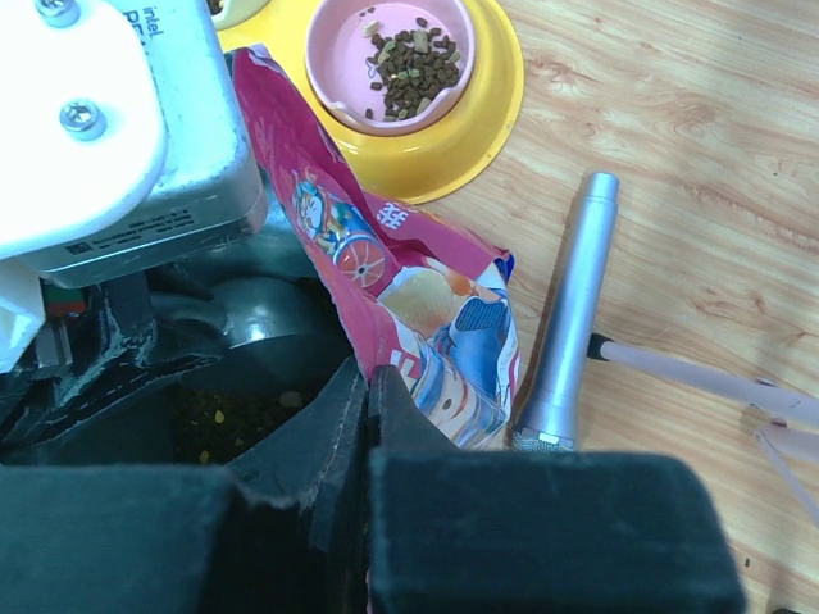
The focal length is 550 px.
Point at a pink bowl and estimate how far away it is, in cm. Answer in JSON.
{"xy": [340, 46], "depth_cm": 43.5}
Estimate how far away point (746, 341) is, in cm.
42.3
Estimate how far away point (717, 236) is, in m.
0.43
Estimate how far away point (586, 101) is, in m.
0.45
